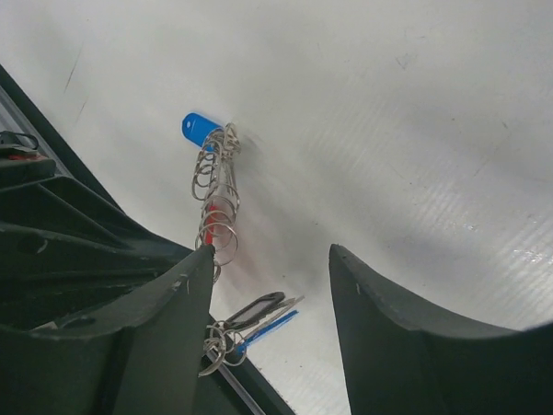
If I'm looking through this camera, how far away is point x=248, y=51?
0.270 m
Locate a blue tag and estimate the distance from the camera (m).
x=198, y=128, 0.291 m
